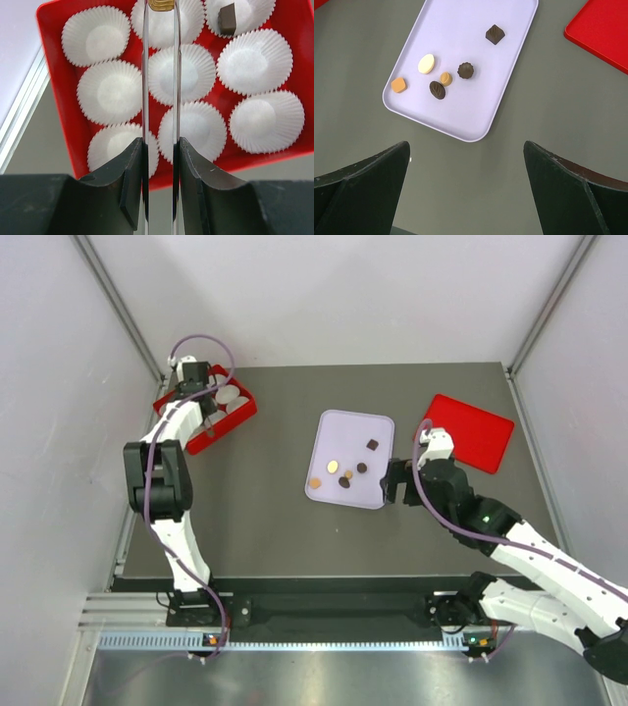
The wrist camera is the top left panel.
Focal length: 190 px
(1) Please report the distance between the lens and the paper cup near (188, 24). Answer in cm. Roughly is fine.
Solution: I'd say 20 cm.
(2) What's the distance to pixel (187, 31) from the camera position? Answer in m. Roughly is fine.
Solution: 0.21 m.
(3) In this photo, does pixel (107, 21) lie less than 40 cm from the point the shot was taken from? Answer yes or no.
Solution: Yes
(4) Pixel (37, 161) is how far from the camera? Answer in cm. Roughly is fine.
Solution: Close to 25 cm.
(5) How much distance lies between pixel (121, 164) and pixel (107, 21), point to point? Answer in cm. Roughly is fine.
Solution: They're about 18 cm apart.
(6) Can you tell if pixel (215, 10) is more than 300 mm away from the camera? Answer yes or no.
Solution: No
